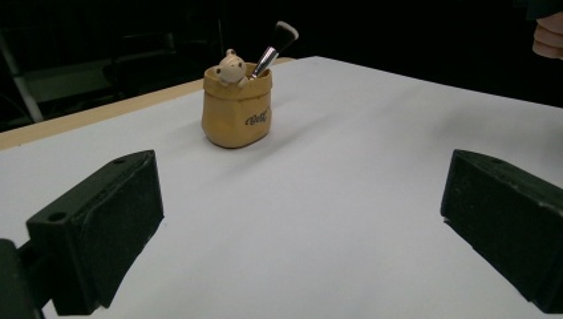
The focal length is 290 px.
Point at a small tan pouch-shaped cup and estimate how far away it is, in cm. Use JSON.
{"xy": [237, 110], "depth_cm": 30.6}
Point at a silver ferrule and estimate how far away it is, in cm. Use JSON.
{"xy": [270, 55], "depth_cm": 32.1}
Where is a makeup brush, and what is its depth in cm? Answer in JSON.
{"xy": [286, 35], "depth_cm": 30.8}
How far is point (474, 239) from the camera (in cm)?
7.9
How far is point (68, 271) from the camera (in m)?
0.059
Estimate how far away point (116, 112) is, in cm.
44.4
